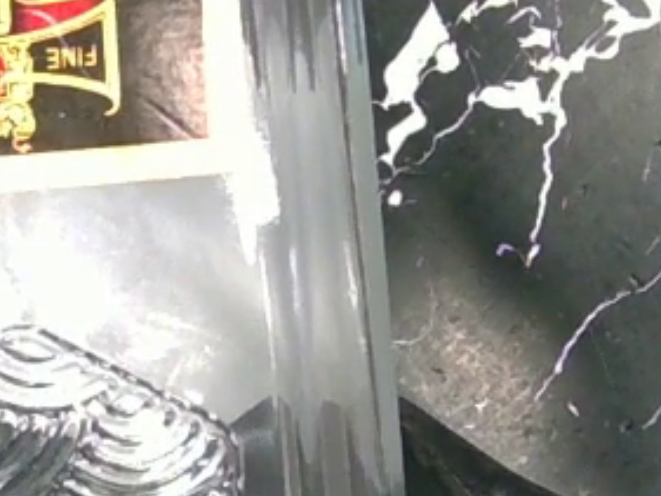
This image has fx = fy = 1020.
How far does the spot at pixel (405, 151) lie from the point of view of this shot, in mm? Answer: 315 millimeters
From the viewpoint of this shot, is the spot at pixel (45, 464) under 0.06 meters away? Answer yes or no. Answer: no
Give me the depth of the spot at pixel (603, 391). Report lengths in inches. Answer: 11.9 inches
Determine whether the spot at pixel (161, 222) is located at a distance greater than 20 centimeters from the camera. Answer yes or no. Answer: no
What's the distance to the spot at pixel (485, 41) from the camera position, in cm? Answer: 30.6 centimeters
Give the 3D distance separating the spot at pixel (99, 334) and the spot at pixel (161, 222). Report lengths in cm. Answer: 1.2 centimeters
